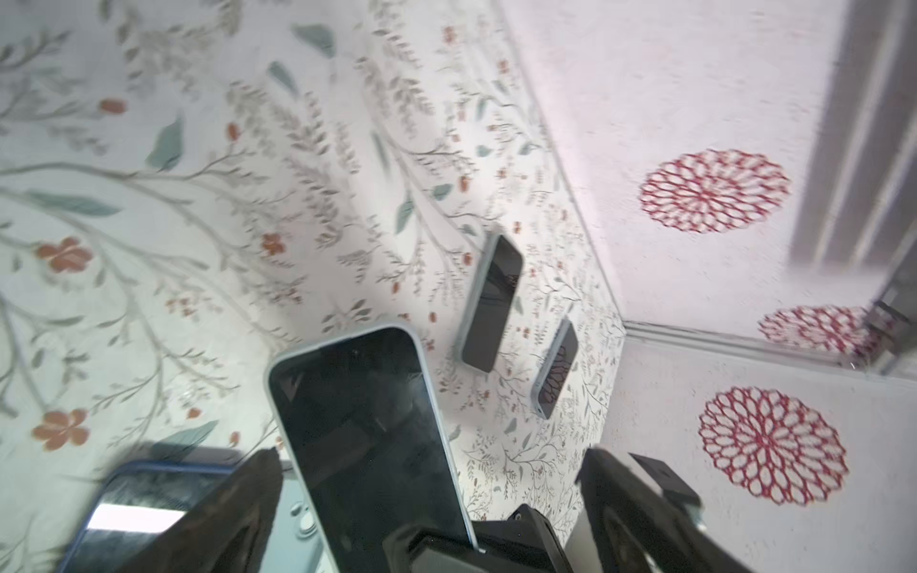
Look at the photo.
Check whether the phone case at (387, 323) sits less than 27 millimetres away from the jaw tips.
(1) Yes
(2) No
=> (2) No
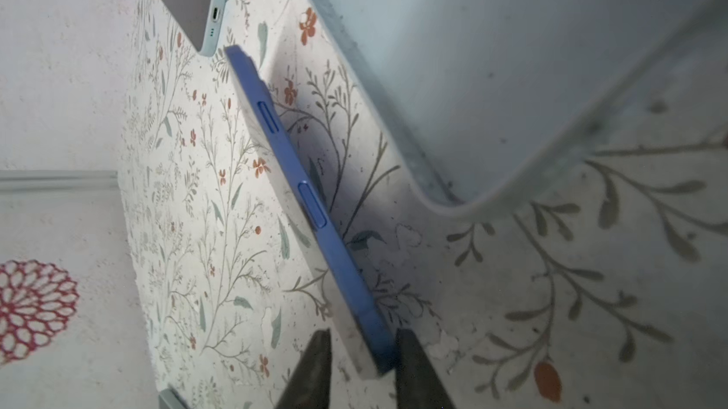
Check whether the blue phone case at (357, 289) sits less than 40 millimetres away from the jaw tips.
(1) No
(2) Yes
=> (2) Yes
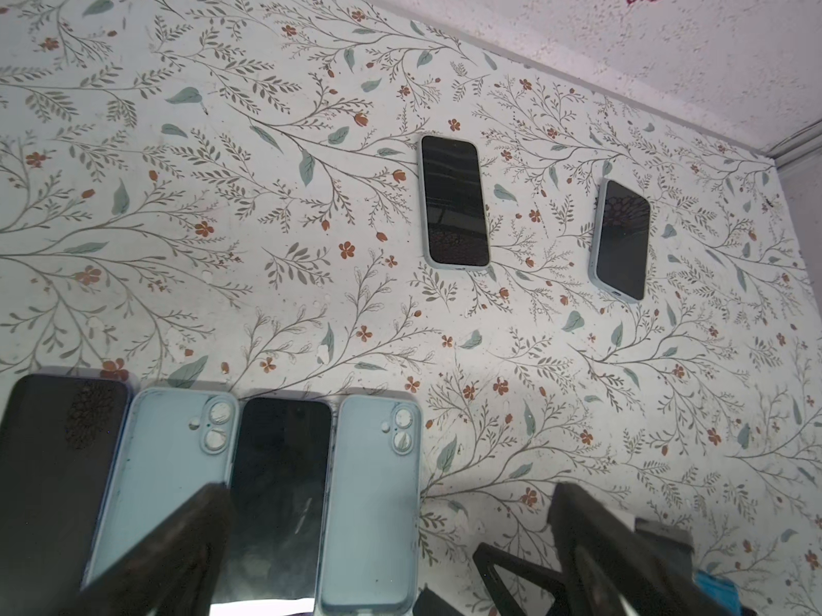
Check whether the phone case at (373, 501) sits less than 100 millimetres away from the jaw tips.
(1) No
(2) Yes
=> (1) No
